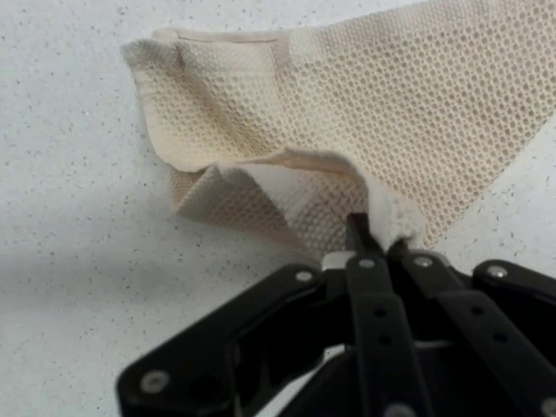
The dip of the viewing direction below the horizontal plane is 71 degrees.
